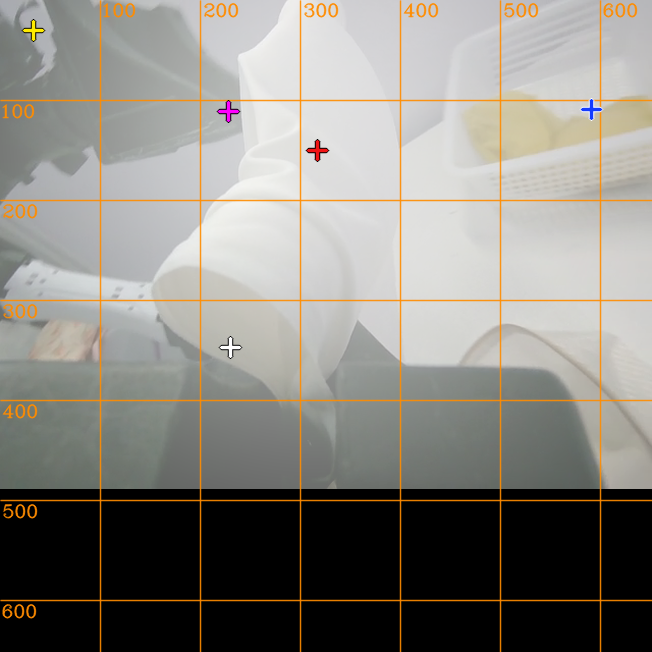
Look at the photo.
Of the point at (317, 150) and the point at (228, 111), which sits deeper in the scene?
the point at (228, 111)

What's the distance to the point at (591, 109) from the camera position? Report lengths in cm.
~55.8cm

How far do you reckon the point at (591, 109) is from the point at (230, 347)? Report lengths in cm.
~64.9cm

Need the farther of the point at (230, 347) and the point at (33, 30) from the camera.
the point at (33, 30)

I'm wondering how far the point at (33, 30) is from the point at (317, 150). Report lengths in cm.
~64.8cm

